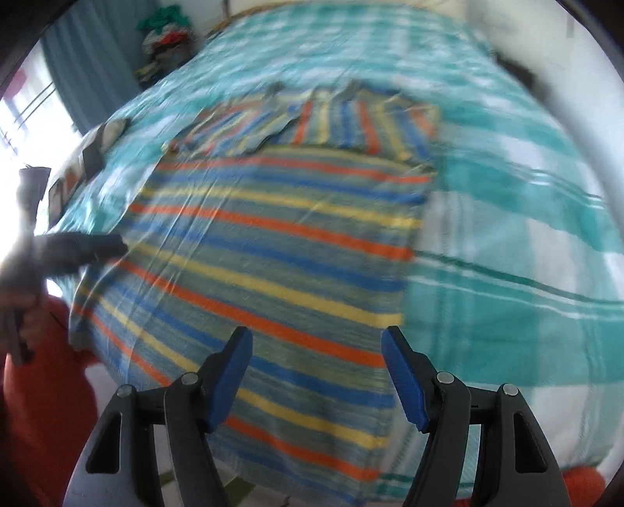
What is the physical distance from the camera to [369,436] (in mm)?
120

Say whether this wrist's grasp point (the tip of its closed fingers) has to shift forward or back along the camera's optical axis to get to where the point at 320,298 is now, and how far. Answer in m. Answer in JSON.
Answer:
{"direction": "forward", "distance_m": 0.035}

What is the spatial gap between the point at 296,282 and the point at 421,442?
0.467ft

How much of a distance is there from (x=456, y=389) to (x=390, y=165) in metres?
0.206

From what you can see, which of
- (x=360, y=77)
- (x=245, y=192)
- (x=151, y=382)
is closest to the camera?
(x=151, y=382)

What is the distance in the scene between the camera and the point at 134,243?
8.41 inches

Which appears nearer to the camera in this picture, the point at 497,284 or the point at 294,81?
the point at 497,284

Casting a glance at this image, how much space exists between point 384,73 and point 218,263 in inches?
17.45

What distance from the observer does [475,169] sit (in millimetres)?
202

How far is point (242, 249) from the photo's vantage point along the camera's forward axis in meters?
0.189

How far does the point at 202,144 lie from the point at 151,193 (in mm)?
101

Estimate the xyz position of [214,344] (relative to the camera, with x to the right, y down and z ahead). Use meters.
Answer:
(-0.074, 0.055, 0.157)

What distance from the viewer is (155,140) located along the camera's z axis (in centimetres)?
33.7

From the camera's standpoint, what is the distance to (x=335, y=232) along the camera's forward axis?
7.29 inches

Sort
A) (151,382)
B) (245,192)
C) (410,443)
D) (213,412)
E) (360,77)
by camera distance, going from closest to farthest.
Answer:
(213,412)
(410,443)
(151,382)
(245,192)
(360,77)

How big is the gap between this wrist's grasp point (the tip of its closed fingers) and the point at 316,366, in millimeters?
30

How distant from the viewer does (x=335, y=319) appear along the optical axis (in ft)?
0.513

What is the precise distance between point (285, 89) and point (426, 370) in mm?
437

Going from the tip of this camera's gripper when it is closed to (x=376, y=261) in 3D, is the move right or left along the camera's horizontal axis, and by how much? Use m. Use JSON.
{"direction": "right", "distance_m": 0.043}

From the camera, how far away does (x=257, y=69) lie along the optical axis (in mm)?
434

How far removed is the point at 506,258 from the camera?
156mm

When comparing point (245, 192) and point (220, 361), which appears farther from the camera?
point (245, 192)

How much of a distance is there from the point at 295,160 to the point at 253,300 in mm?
149

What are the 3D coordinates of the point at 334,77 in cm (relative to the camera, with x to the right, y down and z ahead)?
(3.3, -33.7, 32.3)

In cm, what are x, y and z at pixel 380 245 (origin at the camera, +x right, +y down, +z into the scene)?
(4.9, -1.8, 17.6)

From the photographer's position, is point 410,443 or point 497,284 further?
point 497,284

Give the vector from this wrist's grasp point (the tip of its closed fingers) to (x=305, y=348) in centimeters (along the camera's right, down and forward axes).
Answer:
(-0.7, 1.5, 2.1)
